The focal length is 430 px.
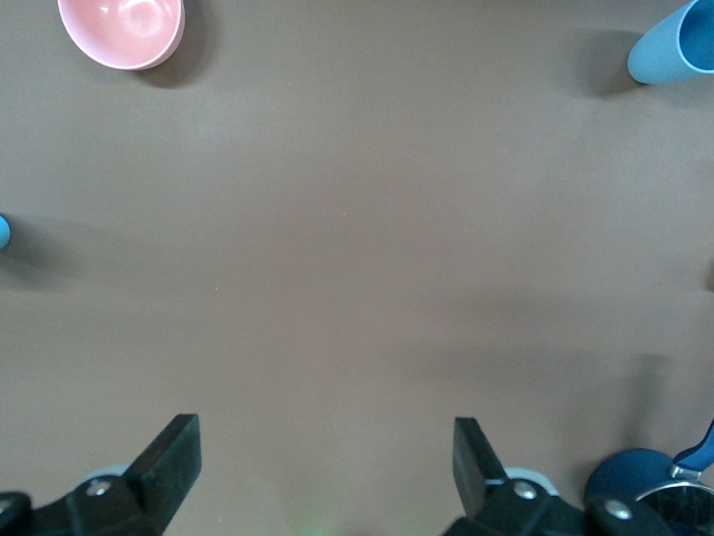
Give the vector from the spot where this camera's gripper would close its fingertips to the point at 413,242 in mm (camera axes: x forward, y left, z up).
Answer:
(416, -83, 96)

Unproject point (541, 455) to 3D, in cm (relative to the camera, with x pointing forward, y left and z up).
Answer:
(64.3, -27.3, -27.8)

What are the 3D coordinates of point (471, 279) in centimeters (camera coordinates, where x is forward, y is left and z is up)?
(58.9, -15.2, -1.4)

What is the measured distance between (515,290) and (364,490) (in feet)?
1.24

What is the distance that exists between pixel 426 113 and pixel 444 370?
35.1 centimetres

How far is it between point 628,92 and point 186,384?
0.71 m

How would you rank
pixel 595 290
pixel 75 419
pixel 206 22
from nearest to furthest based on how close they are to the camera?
pixel 206 22 < pixel 595 290 < pixel 75 419

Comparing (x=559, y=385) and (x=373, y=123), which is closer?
(x=373, y=123)

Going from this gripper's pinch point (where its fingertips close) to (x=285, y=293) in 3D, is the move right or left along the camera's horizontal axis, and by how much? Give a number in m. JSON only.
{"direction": "left", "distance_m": 0.092}

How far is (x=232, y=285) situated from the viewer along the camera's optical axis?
1.946 ft

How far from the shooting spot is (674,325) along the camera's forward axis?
1.970 feet

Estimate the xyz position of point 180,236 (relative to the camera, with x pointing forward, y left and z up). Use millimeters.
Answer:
(580, 242, 45)

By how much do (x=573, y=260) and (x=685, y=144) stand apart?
200 millimetres

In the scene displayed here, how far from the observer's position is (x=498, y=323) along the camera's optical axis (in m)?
0.60

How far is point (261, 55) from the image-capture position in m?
0.53

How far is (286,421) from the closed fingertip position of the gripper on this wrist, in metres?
0.51

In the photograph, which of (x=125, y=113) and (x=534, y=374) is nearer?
(x=125, y=113)

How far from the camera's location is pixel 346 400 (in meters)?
0.63

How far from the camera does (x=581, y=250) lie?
1.903ft

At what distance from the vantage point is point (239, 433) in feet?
2.10

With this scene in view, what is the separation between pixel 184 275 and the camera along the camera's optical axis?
59.1 centimetres

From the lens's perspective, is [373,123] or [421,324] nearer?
[373,123]

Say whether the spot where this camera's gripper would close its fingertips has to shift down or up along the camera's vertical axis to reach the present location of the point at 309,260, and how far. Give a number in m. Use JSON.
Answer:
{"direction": "up", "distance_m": 0.072}

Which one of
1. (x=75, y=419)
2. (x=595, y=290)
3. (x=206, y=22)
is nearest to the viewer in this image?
(x=206, y=22)

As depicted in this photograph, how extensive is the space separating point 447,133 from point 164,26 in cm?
36.9

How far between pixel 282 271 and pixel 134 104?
285 mm

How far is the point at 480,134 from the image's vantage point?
551mm
